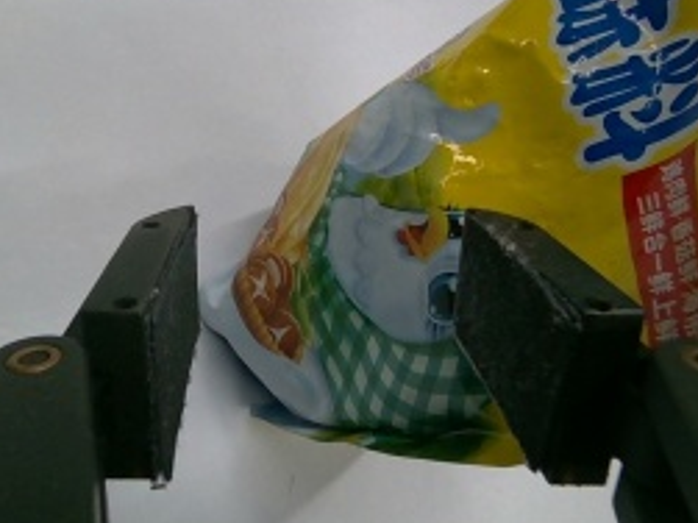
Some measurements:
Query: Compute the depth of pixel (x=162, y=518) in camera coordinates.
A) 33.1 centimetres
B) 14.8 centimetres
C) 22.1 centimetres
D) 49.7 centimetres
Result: B
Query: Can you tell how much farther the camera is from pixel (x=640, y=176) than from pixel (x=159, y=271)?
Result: 2.1 centimetres.
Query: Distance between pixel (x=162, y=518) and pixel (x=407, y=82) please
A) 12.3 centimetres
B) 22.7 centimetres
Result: A
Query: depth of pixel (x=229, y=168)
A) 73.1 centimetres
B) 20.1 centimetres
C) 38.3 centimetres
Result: B
